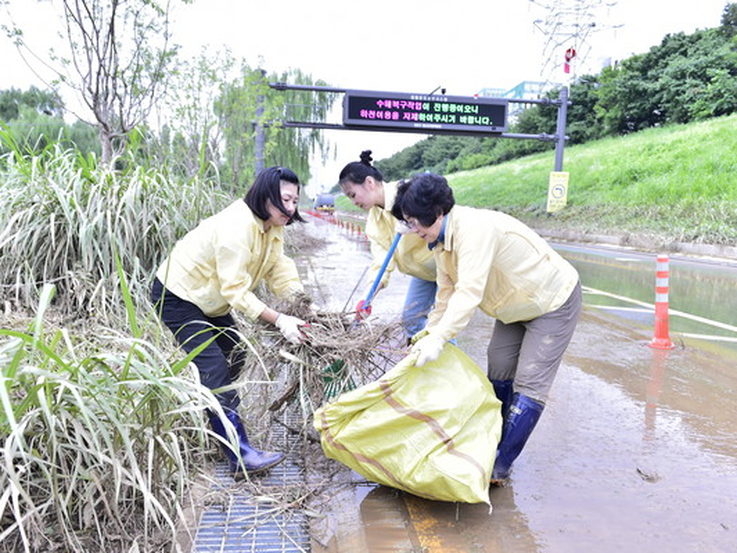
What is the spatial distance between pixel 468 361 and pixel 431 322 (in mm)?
330

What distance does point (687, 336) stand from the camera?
612 cm

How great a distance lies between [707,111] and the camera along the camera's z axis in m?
27.4

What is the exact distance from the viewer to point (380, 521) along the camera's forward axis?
8.17 feet

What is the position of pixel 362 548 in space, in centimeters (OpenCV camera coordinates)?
(-2, 104, 230)

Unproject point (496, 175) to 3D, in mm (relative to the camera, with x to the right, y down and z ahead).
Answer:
(7552, -5964, 35304)

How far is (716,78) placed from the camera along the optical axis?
1082 inches

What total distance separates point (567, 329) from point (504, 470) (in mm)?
732

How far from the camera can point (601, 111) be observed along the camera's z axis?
33.8 metres

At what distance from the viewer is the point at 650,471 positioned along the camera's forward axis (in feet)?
9.81

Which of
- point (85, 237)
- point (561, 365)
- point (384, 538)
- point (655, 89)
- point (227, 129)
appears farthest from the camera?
point (655, 89)

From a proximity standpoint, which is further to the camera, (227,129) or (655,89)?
(655,89)

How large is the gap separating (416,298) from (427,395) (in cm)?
146

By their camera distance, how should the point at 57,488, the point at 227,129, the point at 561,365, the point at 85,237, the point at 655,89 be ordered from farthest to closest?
1. the point at 655,89
2. the point at 227,129
3. the point at 561,365
4. the point at 85,237
5. the point at 57,488

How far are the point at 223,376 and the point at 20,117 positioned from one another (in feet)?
108

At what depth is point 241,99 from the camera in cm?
1139

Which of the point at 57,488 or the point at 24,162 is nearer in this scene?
the point at 57,488

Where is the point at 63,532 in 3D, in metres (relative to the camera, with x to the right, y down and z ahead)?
(-1.02, 0.86, 1.99)

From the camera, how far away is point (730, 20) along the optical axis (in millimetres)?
38100

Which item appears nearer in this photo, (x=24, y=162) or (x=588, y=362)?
(x=24, y=162)

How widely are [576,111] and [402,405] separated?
39059 mm

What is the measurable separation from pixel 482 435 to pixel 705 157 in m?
20.6

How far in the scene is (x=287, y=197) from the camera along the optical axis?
2.82 m
